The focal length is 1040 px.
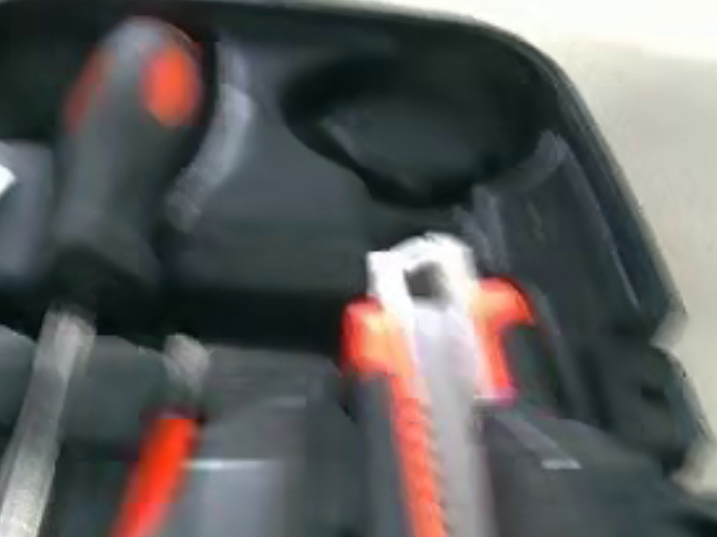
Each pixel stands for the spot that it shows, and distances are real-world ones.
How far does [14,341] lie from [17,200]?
4.4 centimetres

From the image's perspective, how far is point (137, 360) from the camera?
156 millimetres

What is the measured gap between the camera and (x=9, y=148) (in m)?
0.21

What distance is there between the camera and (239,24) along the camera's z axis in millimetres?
240

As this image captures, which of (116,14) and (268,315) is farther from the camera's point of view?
(116,14)

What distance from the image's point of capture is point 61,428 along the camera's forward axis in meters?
0.14

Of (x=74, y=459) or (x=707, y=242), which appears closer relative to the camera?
(x=74, y=459)

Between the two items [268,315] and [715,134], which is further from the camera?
[715,134]

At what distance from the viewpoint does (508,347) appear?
14.9cm

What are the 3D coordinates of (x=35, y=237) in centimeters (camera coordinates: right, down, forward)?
(-5.7, -0.5, 18.0)

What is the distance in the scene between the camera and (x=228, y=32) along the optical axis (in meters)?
0.24

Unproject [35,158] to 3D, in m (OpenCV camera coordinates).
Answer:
(-0.064, -0.022, 0.207)

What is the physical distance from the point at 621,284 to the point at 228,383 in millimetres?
68

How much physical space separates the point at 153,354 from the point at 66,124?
72mm

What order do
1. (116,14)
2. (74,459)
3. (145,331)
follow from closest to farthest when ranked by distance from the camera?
(74,459) → (145,331) → (116,14)

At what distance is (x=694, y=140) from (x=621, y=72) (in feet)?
0.12

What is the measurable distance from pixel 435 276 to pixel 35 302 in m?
0.07

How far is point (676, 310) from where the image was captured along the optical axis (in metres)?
0.17

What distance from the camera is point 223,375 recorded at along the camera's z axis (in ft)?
0.50

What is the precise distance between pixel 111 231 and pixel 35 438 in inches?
1.81

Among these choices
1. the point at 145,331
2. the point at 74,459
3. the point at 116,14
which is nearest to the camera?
the point at 74,459

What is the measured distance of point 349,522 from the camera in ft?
0.39

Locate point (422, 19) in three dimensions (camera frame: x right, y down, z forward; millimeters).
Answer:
(14, -55, 240)
